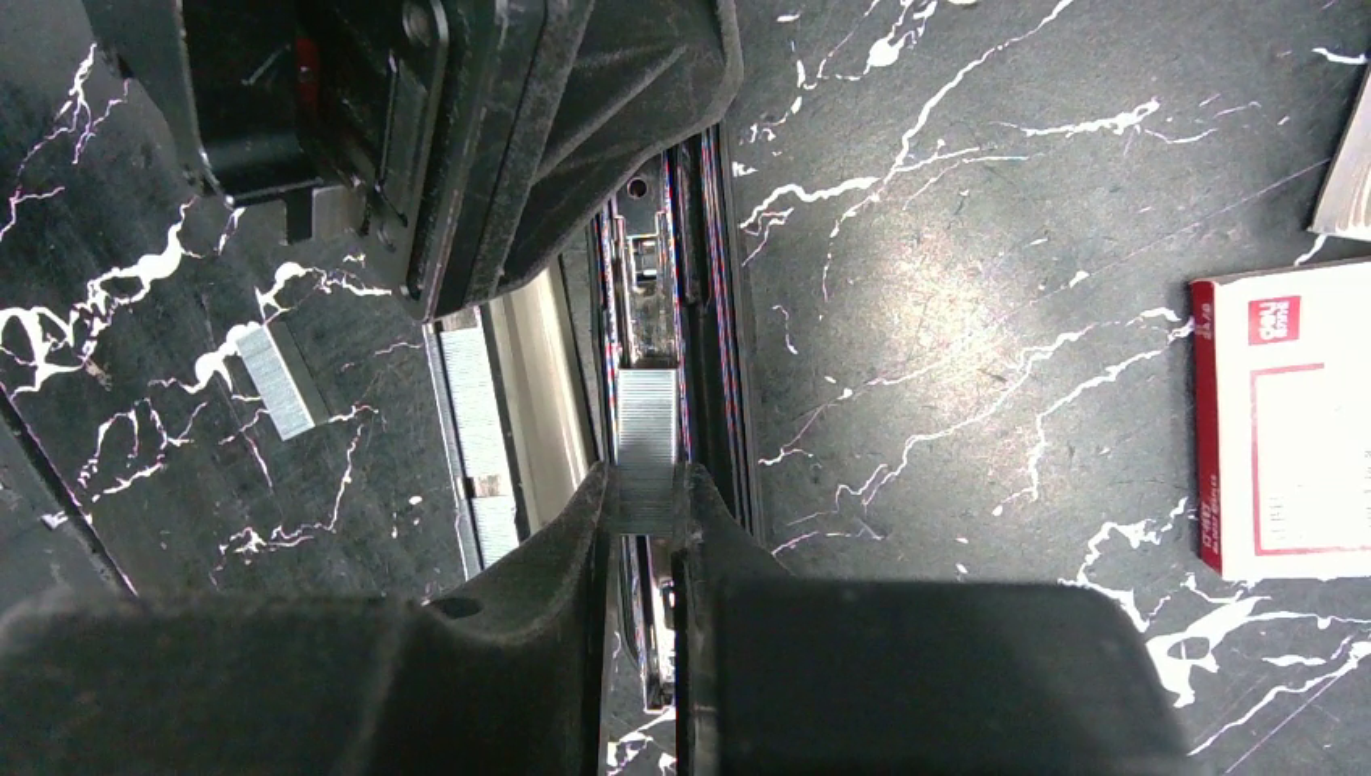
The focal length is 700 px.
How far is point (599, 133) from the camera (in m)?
0.11
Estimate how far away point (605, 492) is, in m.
0.12
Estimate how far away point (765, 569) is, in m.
0.09
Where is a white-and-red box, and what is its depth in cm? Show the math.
Pixel: (1282, 332)
Opposite edges: (1281, 270), (1287, 576)
Size in the image = sqrt((1287 - 1281)**2 + (576 - 270)**2) = 306 px
Real size ~ 6.8 cm
Distance = focal length * real size / size in the image = 700 * 6.8 / 306 = 15.6 cm
